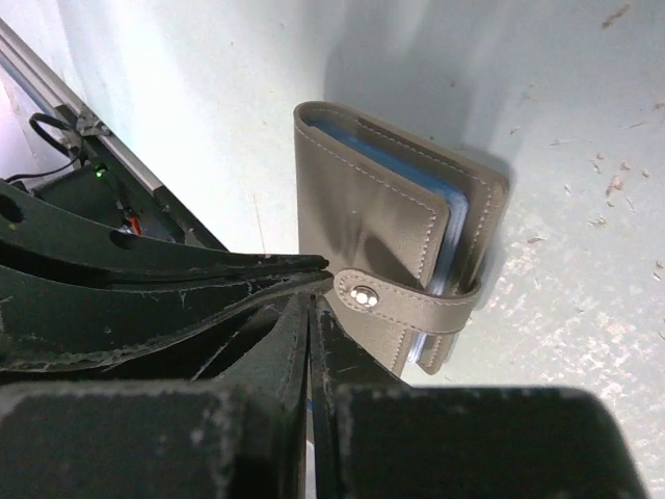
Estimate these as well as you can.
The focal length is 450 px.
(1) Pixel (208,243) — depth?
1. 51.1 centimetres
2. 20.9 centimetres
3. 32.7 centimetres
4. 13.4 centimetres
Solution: 3. 32.7 centimetres
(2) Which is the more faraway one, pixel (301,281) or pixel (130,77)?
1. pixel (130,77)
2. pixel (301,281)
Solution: 1. pixel (130,77)
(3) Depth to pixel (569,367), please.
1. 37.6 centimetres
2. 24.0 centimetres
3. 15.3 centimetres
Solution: 3. 15.3 centimetres
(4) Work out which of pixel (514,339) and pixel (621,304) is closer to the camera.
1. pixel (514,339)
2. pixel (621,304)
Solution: 2. pixel (621,304)
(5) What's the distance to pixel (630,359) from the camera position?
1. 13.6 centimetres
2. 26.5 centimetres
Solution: 1. 13.6 centimetres
